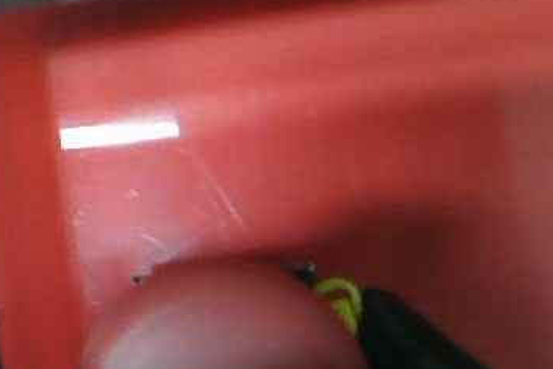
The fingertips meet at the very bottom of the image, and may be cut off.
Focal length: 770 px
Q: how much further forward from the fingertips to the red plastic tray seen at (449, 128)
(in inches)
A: 2.5 inches.
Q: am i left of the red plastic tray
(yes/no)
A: Yes.
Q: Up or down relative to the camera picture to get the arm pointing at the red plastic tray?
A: Up.
